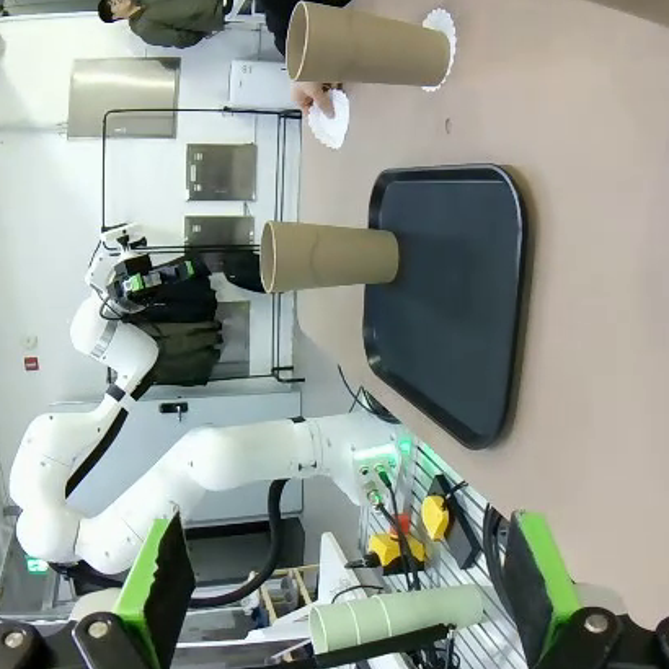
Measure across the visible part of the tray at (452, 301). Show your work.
Actual span ≈ 26.5 cm
Opposite edges: (440, 426), (453, 165)
Span in the image = √((453 − 440)² + (426 − 165)²) = 261 px
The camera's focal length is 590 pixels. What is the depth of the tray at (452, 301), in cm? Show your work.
Distance = focal length × actual span ÷ span in the image = 590 × 26.5 ÷ 261 = 59.9 cm
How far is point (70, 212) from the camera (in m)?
3.909
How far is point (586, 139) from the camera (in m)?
0.382
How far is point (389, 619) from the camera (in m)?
0.775
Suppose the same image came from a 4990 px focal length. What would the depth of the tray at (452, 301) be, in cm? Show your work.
Distance = focal length × actual span ÷ span in the image = 4990 × 26.5 ÷ 261 = 506.6 cm
